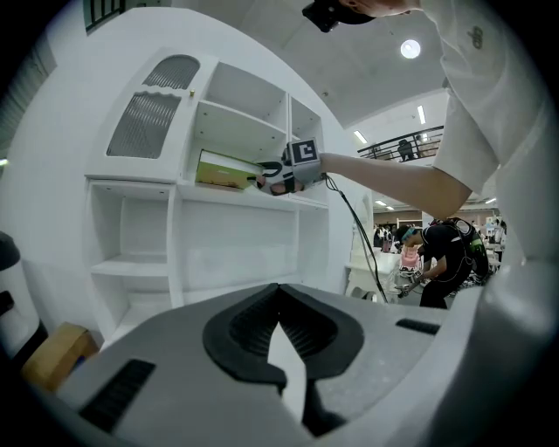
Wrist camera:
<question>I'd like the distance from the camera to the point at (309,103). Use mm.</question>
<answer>The range from the camera to the point at (309,103) is 1030 mm.</answer>
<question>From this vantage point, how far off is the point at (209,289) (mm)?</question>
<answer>Along the camera's viewing axis, the point at (209,289) is 540 mm out.</answer>
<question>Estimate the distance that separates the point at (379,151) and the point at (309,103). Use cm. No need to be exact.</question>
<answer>In the real scene, the point at (379,151) and the point at (309,103) are separated by 382 cm, point to point.</answer>
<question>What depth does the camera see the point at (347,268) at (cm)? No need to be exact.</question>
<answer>Relative to the camera, the point at (347,268) sits at a depth of 129 cm.</answer>
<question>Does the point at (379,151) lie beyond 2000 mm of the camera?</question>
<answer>Yes.</answer>
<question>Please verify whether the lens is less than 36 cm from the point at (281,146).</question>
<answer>No.</answer>
